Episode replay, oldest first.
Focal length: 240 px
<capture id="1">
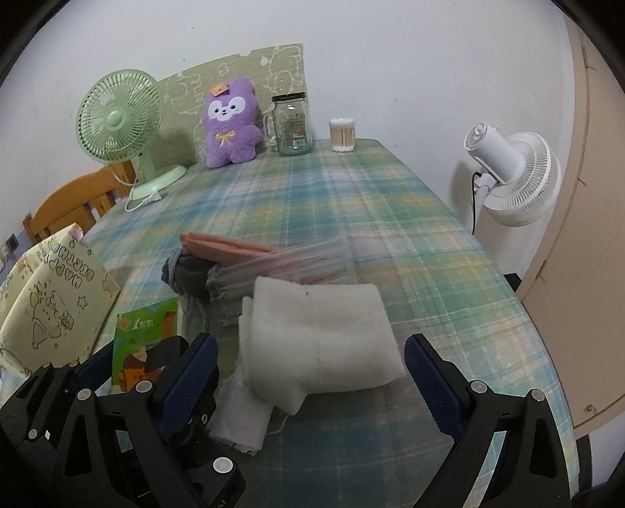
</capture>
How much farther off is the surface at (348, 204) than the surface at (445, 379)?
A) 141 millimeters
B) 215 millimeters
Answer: B
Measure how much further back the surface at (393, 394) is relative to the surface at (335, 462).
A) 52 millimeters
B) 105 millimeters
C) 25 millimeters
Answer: C
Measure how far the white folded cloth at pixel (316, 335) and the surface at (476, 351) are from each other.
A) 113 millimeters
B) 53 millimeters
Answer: A
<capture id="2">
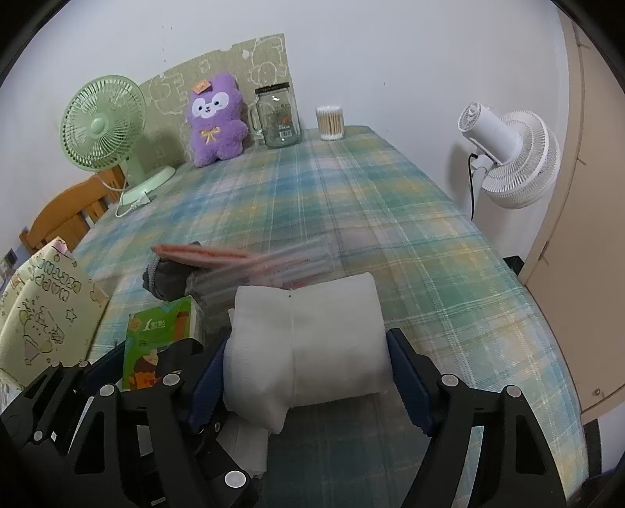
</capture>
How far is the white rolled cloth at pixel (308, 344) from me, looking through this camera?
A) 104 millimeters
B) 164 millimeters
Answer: A
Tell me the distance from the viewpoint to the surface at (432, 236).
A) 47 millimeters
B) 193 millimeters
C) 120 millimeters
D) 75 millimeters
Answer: B
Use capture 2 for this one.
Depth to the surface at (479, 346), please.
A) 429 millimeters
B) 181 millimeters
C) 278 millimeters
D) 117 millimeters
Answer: D
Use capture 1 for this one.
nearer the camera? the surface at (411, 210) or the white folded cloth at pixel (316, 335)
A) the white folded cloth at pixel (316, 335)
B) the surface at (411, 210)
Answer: A
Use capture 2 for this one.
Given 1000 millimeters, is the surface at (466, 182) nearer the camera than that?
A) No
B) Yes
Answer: B
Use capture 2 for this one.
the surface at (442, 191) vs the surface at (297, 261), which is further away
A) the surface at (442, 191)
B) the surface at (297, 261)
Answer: A
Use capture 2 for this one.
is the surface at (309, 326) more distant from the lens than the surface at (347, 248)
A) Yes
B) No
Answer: B
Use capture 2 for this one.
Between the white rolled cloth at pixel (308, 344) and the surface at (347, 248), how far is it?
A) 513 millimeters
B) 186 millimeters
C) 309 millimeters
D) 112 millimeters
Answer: D
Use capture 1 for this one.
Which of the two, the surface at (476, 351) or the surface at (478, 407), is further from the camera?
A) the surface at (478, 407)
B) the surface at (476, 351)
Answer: B
